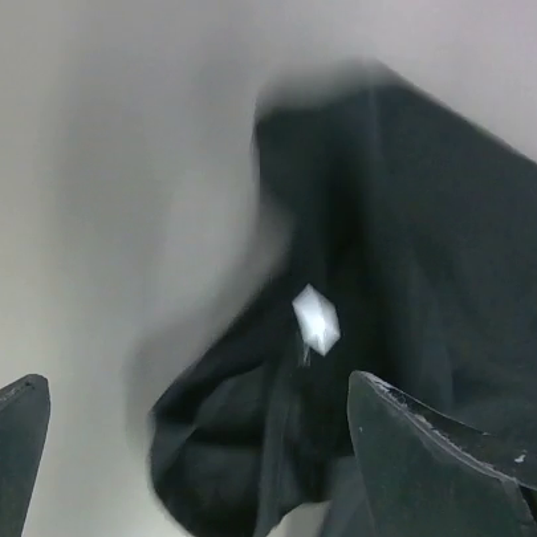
Is the small white tag at pixel (316, 320) more than 7 cm wide, edge to edge?
no
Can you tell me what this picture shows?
A crumpled piece of dark fabric with a small white patch lies on a plain pale surface, with the dark, worn tips of a gripper at the lower edges.
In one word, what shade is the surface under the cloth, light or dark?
Light
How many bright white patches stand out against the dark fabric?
There is one bright white patch on the dark fabric.
